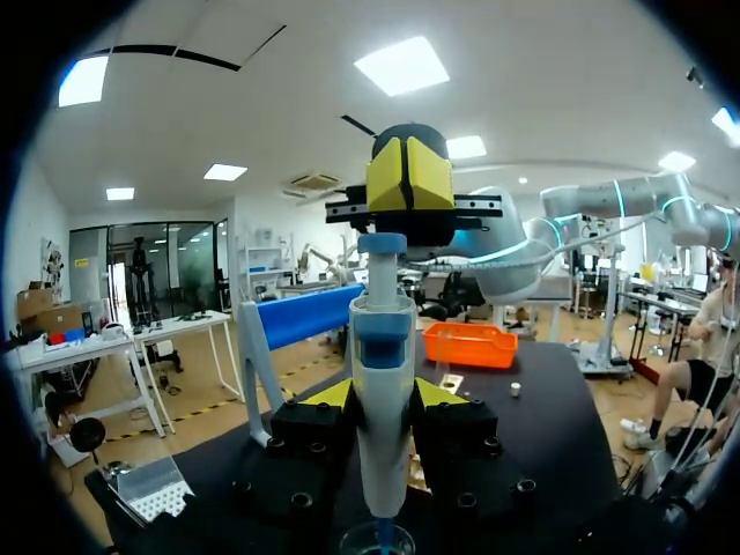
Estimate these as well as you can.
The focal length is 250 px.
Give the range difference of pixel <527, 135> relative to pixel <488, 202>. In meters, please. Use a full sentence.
Behind pixel <488, 202>, at a greater camera distance, sits pixel <527, 135>, by 2.08 m.
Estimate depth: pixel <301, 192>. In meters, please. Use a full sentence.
Along the camera's viewing axis, pixel <301, 192> is 4.59 m out.
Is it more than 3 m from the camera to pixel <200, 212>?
yes
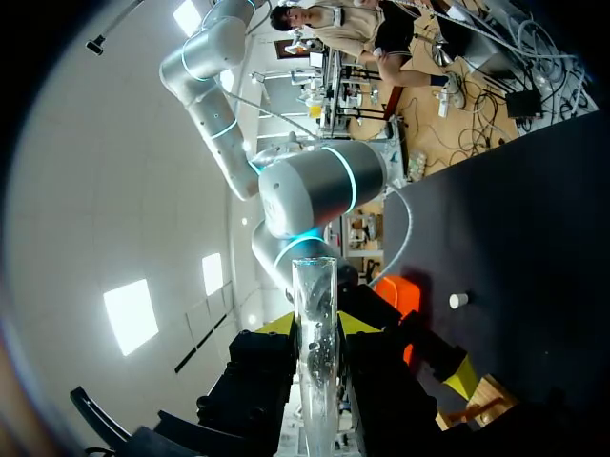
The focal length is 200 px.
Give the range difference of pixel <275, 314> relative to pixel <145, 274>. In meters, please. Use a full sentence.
Behind pixel <145, 274>, at a greater camera distance, sits pixel <275, 314>, by 3.96 m.
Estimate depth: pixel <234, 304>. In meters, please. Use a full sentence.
Along the camera's viewing axis, pixel <234, 304> is 3.72 m out.
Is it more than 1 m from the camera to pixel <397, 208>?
no
